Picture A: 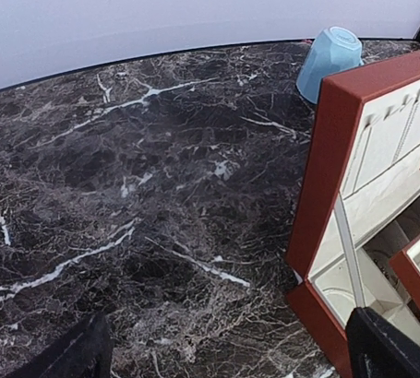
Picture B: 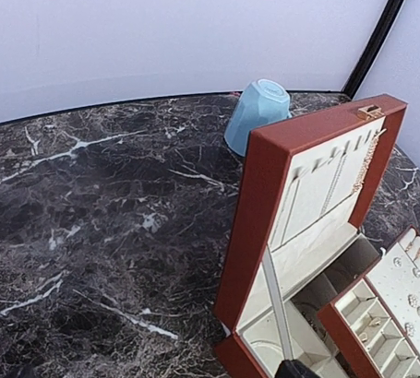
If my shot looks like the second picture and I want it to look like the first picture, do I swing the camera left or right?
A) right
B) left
B) left
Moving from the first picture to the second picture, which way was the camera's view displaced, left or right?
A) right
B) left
A) right
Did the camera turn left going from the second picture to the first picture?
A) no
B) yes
B) yes
